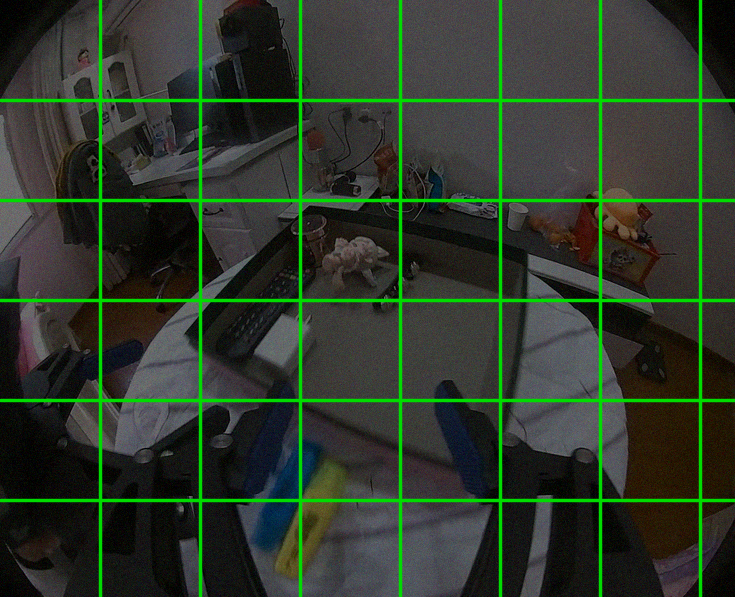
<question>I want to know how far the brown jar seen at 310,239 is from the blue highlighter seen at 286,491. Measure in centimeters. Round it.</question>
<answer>26 centimetres</answer>
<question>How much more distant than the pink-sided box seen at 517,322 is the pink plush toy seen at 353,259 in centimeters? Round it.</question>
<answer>6 centimetres</answer>
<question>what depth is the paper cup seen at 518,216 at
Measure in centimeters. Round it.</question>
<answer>84 centimetres</answer>
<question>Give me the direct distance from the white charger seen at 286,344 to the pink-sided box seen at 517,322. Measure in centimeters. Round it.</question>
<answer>21 centimetres</answer>
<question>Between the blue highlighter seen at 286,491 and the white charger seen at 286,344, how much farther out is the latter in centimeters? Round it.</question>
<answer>7 centimetres</answer>
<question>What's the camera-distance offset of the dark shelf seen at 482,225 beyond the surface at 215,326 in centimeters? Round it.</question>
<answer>65 centimetres</answer>
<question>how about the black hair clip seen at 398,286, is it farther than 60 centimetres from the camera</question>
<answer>Nope</answer>
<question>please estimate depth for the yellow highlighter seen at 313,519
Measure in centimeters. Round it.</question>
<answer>16 centimetres</answer>
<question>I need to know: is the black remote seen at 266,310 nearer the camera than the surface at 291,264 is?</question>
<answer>Yep</answer>
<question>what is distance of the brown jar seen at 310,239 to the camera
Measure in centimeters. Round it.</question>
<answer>32 centimetres</answer>
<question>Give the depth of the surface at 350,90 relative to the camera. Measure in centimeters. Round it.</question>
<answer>86 centimetres</answer>
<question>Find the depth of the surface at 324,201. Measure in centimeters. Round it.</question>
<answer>103 centimetres</answer>
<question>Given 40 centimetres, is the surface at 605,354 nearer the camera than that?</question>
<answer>Yep</answer>
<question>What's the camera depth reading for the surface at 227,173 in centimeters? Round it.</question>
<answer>73 centimetres</answer>
